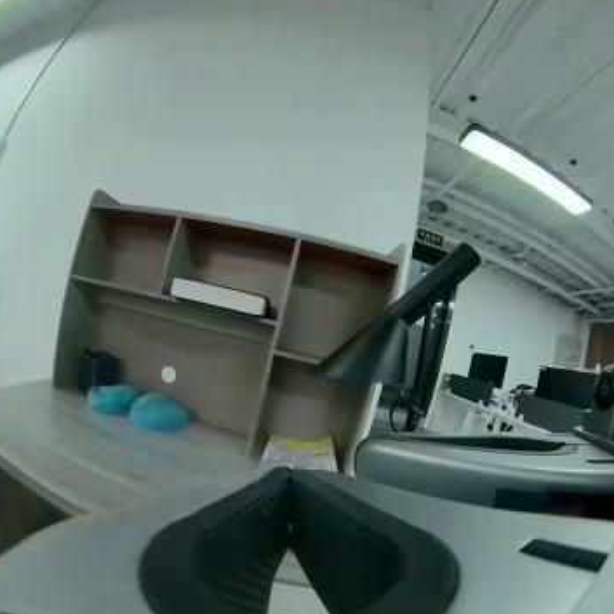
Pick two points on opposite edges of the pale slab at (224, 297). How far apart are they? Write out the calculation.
Actual size ≈ 23.2 cm
Opposite edges: (171, 285), (271, 309)
Size in the image = √((271 − 171)² + (309 − 285)²) = 103 px
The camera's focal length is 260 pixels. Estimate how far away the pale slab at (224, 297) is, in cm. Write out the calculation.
Depth = focal length × actual size / size in the image = 260 × 23.2 / 103 = 58.6 cm
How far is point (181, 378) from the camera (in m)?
0.742
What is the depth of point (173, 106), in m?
0.724
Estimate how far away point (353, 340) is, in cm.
39.1
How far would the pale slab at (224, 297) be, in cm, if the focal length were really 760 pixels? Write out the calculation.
Depth = focal length × actual size / size in the image = 760 × 23.2 / 103 = 171.2 cm
